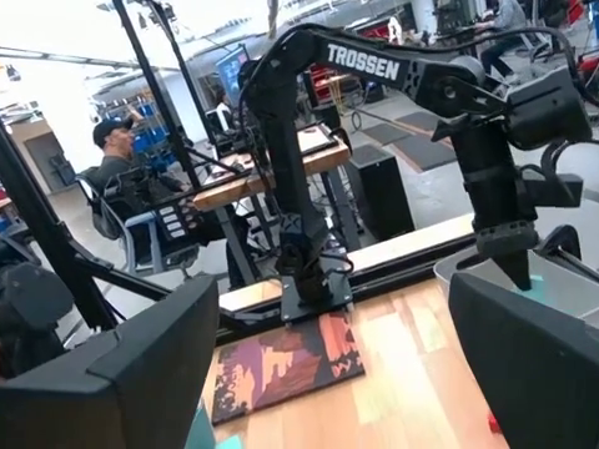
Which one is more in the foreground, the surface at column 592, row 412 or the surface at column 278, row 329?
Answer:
the surface at column 592, row 412
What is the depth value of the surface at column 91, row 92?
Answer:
432.2 cm
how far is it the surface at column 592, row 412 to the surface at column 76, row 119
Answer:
503.2 cm
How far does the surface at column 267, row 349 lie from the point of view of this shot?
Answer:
63.7 cm
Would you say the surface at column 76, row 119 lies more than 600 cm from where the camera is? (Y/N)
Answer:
N
